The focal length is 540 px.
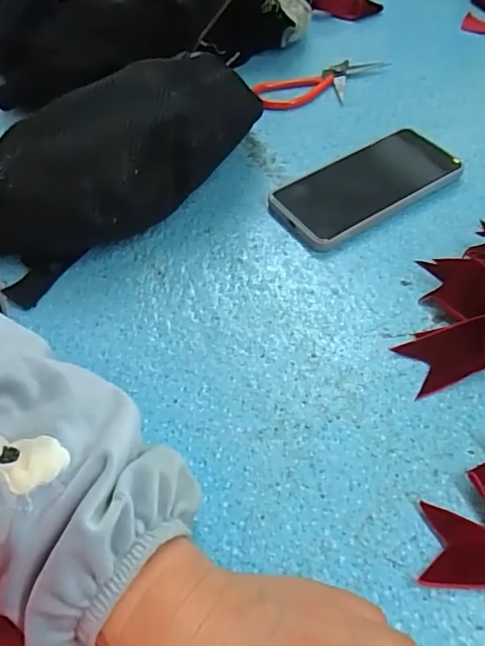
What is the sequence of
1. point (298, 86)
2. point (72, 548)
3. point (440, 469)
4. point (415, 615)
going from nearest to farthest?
point (72, 548) < point (415, 615) < point (440, 469) < point (298, 86)

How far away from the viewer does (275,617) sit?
220 mm

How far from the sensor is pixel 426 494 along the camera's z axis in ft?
0.979

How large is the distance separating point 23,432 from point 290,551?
147 millimetres

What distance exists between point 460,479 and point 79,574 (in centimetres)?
20.4

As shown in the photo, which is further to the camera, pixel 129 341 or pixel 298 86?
pixel 298 86

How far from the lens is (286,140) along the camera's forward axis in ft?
1.637

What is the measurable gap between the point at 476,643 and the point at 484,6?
69.6cm

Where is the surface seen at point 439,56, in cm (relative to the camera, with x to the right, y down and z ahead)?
(22.1, -30.0, 57.4)

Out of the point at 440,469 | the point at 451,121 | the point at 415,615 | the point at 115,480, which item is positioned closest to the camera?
the point at 115,480

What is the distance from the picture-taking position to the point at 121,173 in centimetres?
37.4

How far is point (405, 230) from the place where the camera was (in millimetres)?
421

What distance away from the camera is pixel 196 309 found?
0.389 m

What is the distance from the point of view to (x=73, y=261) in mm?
408

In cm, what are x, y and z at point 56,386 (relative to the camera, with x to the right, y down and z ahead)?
(-9.2, 3.1, 27.6)

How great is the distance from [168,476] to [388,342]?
176 mm

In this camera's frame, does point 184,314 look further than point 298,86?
No

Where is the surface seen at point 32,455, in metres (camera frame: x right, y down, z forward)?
(-0.092, 0.058, 0.248)

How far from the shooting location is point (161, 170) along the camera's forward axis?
390 millimetres

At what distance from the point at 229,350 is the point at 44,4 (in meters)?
0.440

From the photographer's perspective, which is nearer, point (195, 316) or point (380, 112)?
point (195, 316)

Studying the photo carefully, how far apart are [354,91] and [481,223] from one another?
0.224 metres

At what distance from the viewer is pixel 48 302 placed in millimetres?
399
